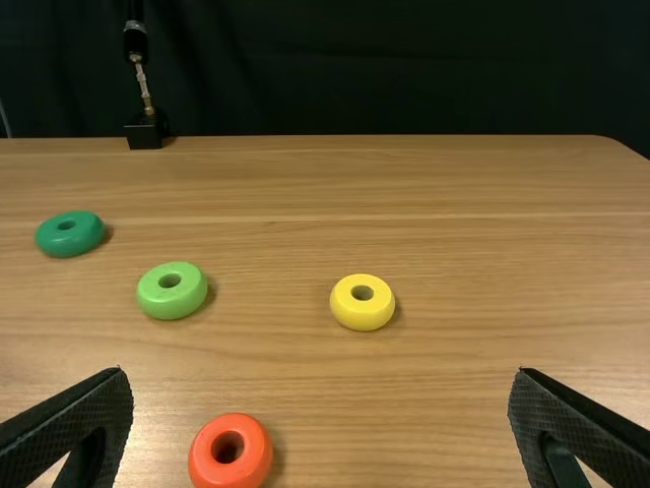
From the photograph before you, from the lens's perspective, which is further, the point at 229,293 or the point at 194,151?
the point at 194,151

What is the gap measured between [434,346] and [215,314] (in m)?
0.17

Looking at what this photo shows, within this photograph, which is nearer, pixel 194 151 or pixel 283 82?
pixel 194 151

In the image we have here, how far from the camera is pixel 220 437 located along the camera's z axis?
0.21m

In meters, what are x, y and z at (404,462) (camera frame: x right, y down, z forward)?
(0.048, 0.120, 0.218)

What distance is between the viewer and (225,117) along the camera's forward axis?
706mm

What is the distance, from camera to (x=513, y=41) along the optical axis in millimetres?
612

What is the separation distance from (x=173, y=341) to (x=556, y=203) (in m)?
0.42

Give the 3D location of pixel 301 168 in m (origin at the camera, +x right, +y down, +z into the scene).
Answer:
(-0.022, -0.100, 0.512)

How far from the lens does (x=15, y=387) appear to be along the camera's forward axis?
255 mm

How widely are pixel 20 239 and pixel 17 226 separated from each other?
0.095 ft

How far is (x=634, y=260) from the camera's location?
36.2cm

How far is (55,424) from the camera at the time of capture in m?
0.07

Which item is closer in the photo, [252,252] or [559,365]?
[559,365]

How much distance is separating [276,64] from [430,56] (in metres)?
0.25

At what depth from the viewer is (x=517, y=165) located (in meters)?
0.52

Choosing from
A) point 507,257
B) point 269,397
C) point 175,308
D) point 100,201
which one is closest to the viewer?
point 269,397

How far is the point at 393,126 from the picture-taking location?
0.70 metres

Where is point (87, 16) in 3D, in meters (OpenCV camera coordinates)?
(-0.357, -0.355, 0.604)

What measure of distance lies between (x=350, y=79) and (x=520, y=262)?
1.442 feet

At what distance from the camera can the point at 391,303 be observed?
0.29 m

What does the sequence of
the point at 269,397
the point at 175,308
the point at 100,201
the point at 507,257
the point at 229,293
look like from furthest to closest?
the point at 100,201 > the point at 507,257 > the point at 229,293 > the point at 175,308 > the point at 269,397

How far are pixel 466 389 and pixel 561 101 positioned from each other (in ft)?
2.01
